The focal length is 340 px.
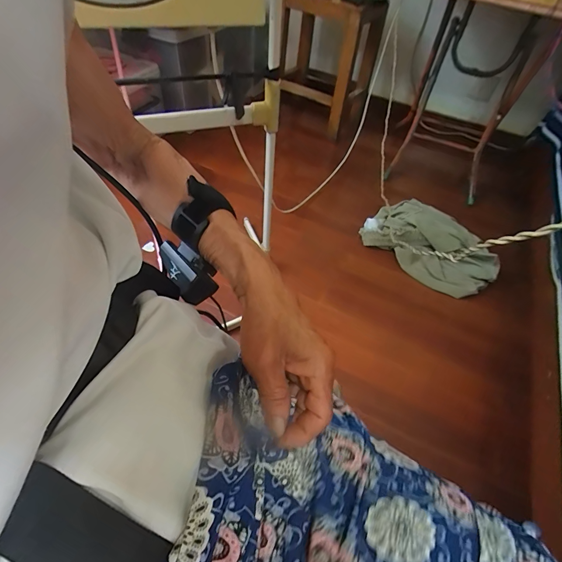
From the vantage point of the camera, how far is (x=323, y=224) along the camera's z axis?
40.88 inches

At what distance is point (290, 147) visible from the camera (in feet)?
4.31

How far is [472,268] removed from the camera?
2.925 feet

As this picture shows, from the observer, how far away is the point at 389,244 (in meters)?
0.95

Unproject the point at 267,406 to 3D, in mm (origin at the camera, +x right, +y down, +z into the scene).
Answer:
(-9, 87, 236)

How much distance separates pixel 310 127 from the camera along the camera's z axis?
1.28 metres

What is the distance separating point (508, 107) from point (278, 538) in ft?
4.13

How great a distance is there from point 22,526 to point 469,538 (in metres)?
0.29

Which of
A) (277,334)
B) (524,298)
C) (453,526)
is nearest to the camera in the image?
(277,334)

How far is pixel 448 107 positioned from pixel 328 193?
0.52 metres

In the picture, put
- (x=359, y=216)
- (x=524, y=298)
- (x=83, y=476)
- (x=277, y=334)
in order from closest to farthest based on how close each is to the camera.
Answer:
(x=83, y=476) < (x=277, y=334) < (x=524, y=298) < (x=359, y=216)

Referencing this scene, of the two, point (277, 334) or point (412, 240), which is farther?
point (412, 240)

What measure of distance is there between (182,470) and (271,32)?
1.934 ft

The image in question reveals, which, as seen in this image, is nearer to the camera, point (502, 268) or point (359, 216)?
point (502, 268)

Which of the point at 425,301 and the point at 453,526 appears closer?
the point at 453,526

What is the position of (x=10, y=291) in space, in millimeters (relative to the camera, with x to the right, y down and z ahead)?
(-99, 4, 124)

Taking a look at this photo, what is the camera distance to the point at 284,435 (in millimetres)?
236

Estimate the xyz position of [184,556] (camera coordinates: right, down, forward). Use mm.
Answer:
(-47, 135, 166)

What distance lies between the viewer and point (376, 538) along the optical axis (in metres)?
0.24

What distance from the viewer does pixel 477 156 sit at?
3.466 feet

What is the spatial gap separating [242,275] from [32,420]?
0.16 m

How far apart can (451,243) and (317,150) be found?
0.62m

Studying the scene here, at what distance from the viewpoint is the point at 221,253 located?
279 millimetres
